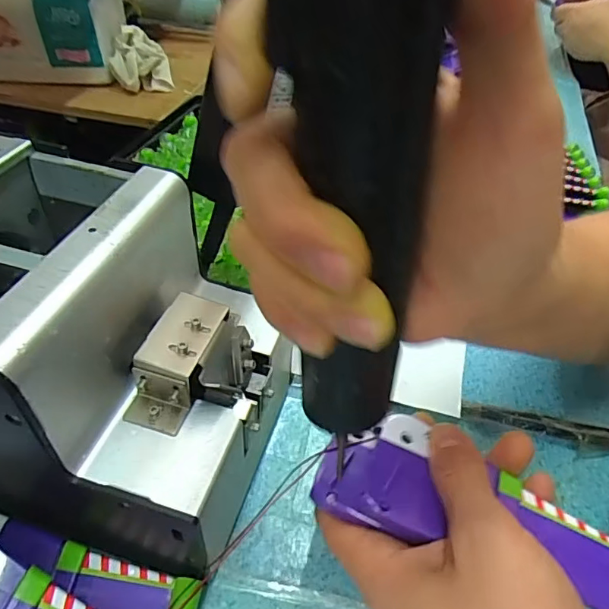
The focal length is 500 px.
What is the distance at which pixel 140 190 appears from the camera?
224mm

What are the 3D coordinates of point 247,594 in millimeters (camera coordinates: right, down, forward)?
(-28, 140, 242)

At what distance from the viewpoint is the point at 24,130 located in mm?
565

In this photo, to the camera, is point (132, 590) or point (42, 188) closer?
point (132, 590)

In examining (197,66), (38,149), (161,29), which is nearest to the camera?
(38,149)

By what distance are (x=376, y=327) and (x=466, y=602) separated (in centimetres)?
10.0

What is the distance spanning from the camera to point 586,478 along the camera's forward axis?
0.29 m

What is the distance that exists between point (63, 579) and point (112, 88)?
0.47 m

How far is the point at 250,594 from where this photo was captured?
9.53 inches

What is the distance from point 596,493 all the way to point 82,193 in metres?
0.33

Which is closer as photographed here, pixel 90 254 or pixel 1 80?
pixel 90 254

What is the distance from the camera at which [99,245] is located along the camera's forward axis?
0.642ft

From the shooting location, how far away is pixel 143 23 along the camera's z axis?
0.63 meters

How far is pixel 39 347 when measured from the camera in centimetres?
16.5

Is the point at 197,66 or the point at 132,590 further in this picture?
the point at 197,66

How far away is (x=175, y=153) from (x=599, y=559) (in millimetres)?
406

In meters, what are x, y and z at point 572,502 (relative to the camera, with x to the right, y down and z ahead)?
(0.151, 0.111, 0.281)

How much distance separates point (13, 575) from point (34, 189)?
0.18 m

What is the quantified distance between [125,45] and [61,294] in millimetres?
420

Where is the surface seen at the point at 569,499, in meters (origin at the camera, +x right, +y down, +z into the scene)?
(0.150, 0.110, 0.282)

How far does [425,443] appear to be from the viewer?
0.23 metres

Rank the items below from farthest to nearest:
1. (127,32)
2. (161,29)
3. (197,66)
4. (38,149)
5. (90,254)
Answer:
(161,29) > (197,66) > (127,32) > (38,149) > (90,254)

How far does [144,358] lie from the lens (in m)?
0.21
